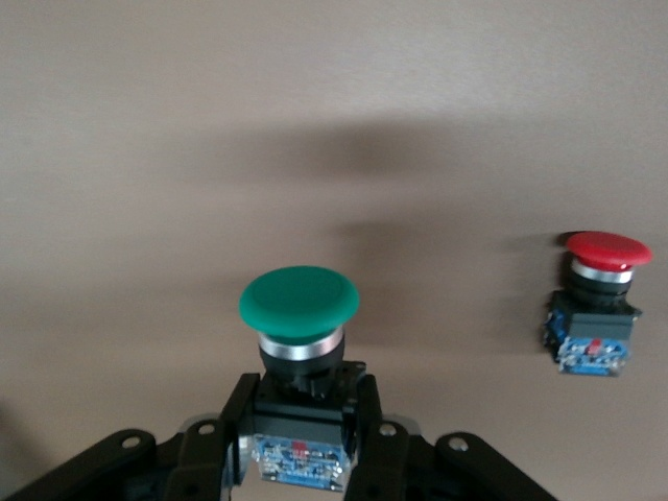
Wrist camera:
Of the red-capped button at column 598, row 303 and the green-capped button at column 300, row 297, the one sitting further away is the red-capped button.
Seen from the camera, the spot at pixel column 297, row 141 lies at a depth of 23.9 cm.
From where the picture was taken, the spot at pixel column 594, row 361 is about 22.7 cm away.
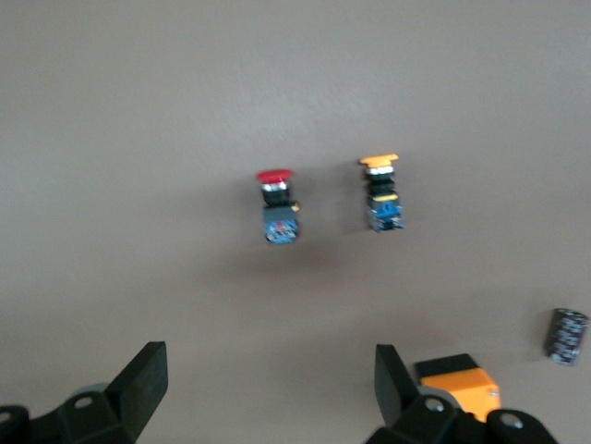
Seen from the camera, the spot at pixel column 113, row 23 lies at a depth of 36.8 cm.
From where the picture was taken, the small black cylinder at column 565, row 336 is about 42.0 cm away.
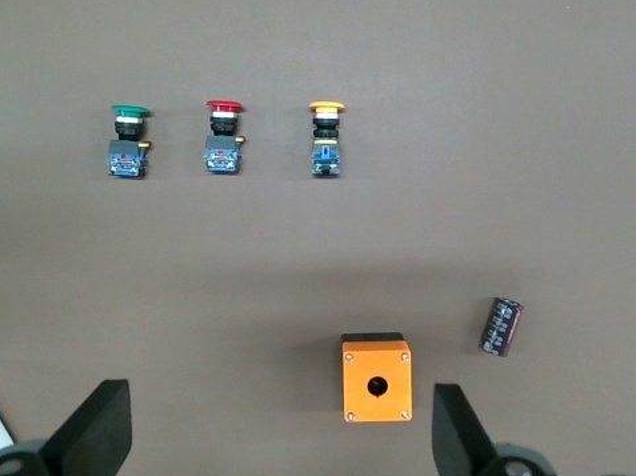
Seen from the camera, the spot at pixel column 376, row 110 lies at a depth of 57.9 cm.
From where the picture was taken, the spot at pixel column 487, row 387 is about 62.1 cm away.
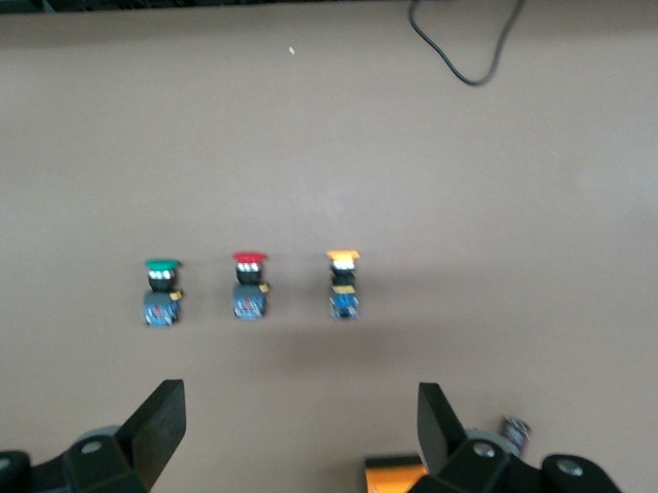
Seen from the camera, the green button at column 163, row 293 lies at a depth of 47.8 cm.
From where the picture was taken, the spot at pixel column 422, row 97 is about 49.0 cm away.
